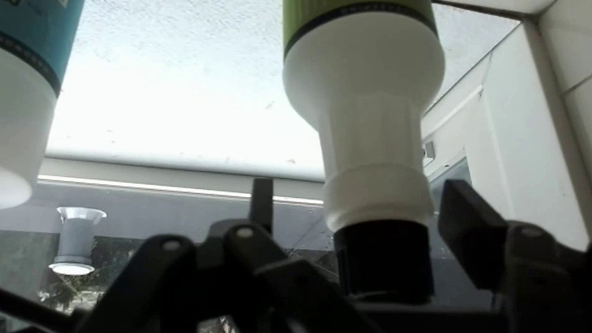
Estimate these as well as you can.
Where in the image do you see the green-labelled bottle, and how far from the camera (in cm)?
(368, 78), 17.2cm

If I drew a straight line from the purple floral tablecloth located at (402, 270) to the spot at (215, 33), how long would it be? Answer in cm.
This image doesn't seem to have a purple floral tablecloth in it.

Locate the black cap and estimate the distance from the camera (cm).
(383, 261), 14.9cm

Could you estimate how far the spot at (316, 97) is from the camera? Answer in cm.
around 18.0cm

